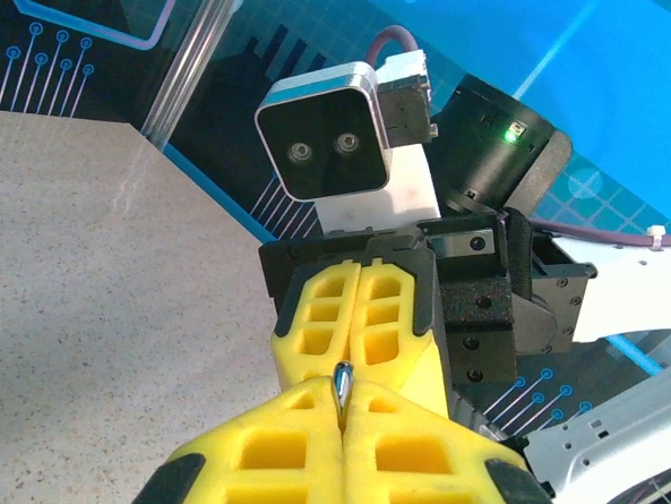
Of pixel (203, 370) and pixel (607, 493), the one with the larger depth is pixel (203, 370).
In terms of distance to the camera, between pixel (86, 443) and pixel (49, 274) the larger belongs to pixel (49, 274).
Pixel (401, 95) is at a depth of 6.0 inches.
